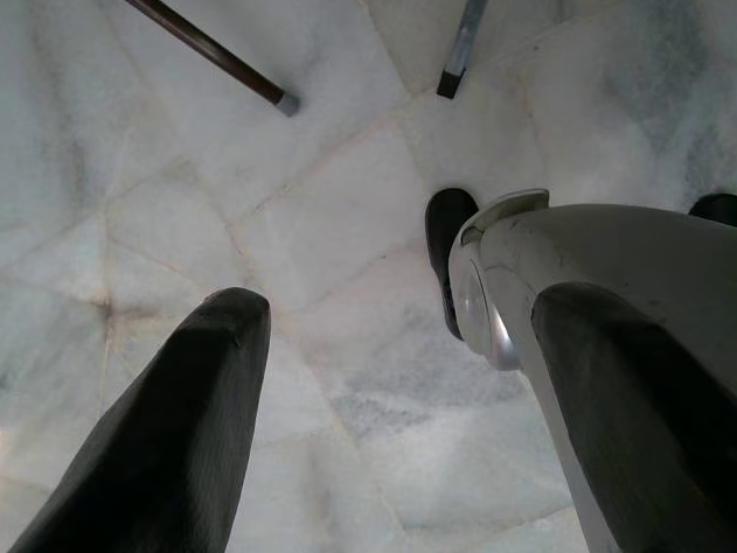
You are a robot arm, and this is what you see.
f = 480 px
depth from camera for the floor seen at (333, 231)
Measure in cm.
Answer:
About 60.3 cm.
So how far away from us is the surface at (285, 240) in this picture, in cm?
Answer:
About 61.2 cm.
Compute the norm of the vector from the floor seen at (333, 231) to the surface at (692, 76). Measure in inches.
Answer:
About 17.9 in.
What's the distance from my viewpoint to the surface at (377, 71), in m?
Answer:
About 0.556 m.
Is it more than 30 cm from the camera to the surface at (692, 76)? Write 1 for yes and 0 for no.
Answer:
1
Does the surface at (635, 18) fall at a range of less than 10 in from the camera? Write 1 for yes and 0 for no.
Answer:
0
